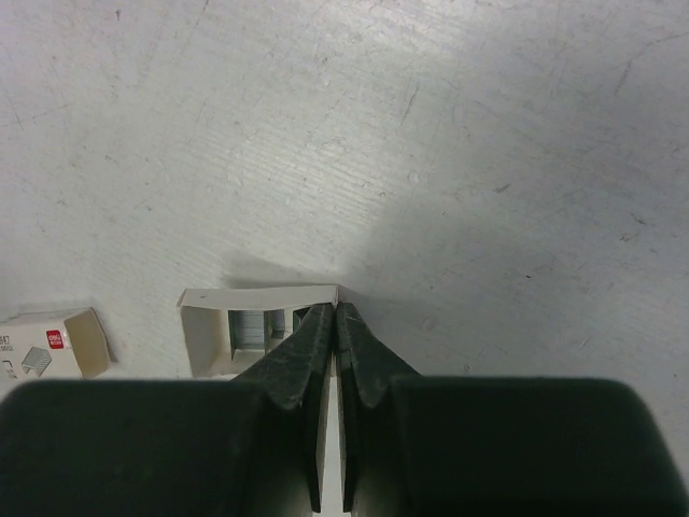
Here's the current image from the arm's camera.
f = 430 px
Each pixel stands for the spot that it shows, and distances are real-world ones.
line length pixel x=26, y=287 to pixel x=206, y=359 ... 5in.
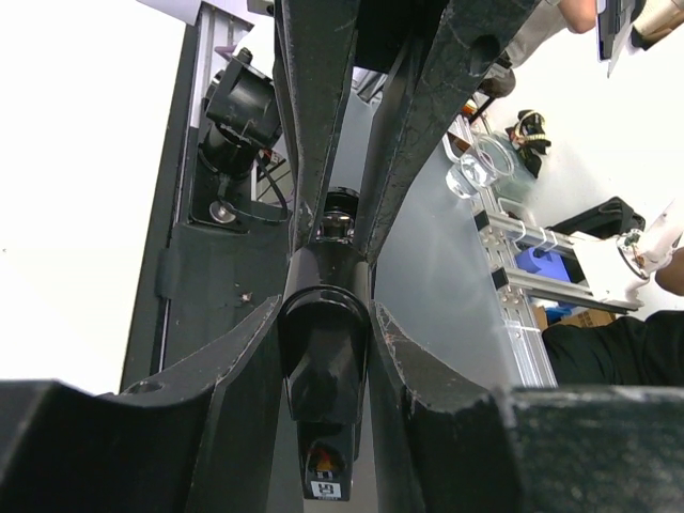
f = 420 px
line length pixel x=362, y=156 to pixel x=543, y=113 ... 94in.
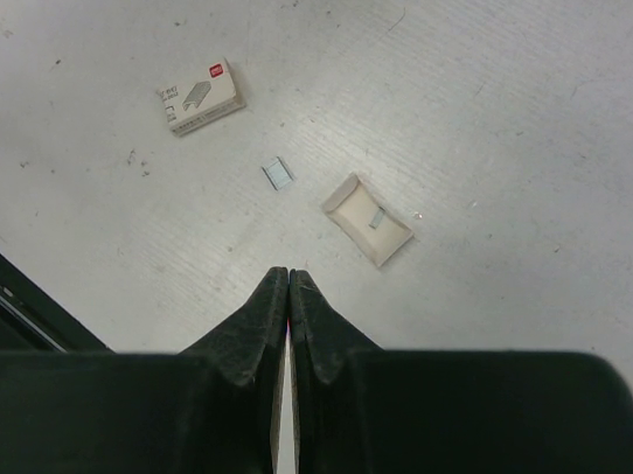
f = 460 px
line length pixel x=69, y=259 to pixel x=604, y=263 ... 14in.
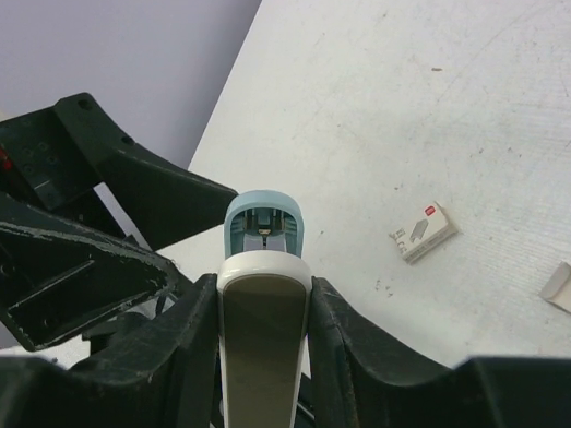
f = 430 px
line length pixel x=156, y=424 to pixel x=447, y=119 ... 17in.
